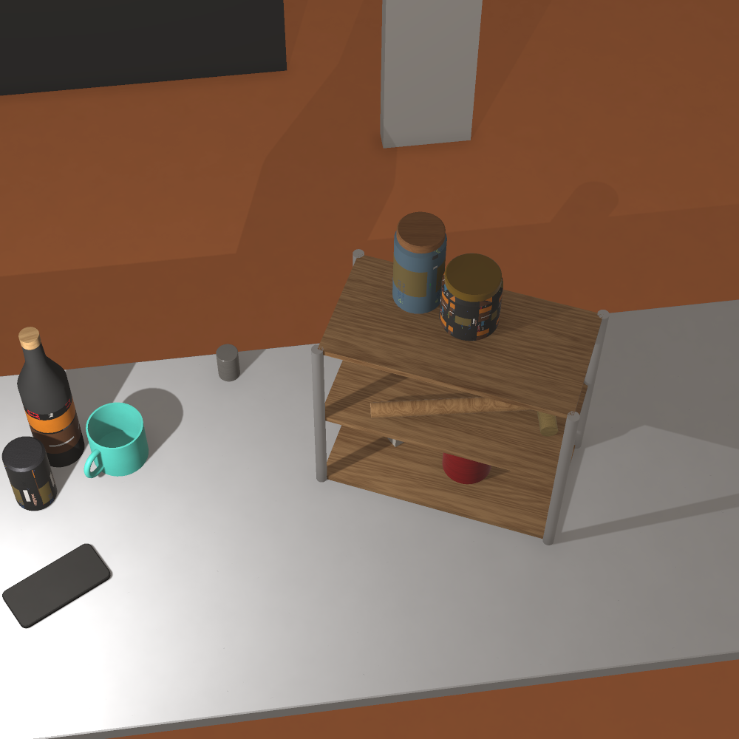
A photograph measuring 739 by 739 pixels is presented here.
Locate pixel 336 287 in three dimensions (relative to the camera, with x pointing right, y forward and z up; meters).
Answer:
(-0.084, 3.790, 0.209)

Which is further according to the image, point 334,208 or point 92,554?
point 334,208

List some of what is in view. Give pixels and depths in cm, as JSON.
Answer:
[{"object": "mug", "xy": [116, 440], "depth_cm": 244.8}, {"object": "bottle", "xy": [49, 403], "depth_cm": 228.1}]

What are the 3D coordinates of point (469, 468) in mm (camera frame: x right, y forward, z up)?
(158, 2359, -157)

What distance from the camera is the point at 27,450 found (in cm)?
229.4

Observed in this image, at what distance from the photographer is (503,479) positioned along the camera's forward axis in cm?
240.1

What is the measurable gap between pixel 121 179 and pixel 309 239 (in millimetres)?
552

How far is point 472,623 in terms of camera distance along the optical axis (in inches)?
88.93

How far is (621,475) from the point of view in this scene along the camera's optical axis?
2.419 meters

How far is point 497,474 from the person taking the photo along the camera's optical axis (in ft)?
7.898

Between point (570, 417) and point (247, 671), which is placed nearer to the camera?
point (570, 417)

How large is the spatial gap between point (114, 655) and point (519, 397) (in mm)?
719

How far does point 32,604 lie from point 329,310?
1.618m

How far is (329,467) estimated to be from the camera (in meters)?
2.413

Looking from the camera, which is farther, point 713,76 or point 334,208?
point 713,76

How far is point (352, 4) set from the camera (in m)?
4.441

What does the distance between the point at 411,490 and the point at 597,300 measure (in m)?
1.518

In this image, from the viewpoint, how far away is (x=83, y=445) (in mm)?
2433
